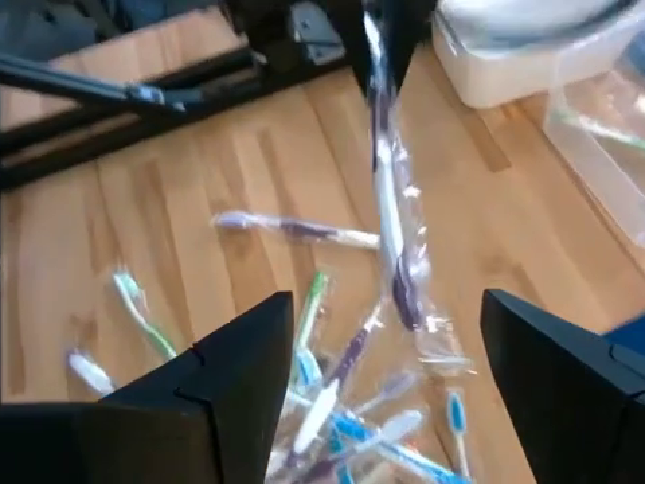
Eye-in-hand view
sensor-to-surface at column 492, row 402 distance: 0.347 m.
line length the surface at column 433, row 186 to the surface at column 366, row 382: 0.202 m.
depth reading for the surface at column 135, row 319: 0.432 m.
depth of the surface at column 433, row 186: 0.435 m.
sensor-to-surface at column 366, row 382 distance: 0.369 m.
